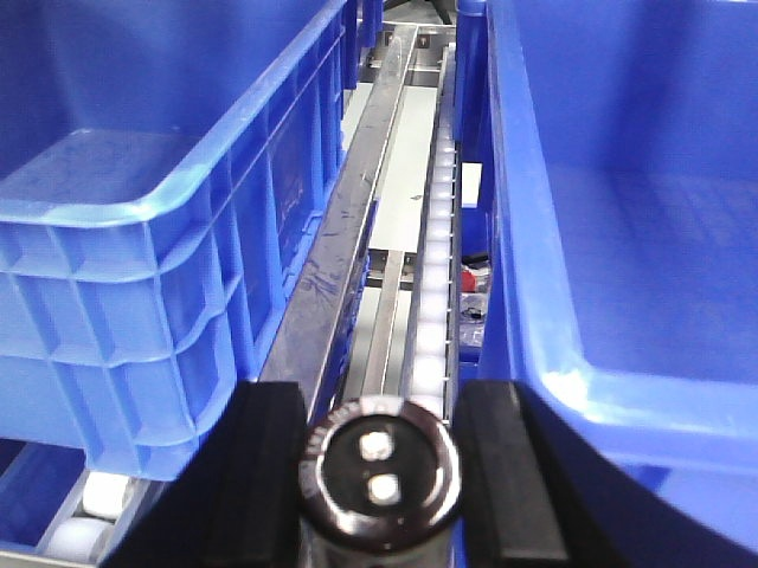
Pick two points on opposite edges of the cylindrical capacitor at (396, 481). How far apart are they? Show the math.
Physical span ≈ 2.4 cm
Endpoints: (300, 481), (460, 481)
Apparent span = 460 - 300 = 160 px
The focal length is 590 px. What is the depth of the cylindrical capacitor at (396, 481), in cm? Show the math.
Depth = focal length · physical span / apparent span = 590 · 2.4 / 160 = 8.8 cm
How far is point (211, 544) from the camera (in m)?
0.071
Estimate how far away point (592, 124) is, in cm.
58.1
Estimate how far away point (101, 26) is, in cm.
59.2
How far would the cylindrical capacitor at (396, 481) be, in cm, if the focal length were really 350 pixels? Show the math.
Depth = focal length · physical span / apparent span = 350 · 2.4 / 160 = 5.2 cm
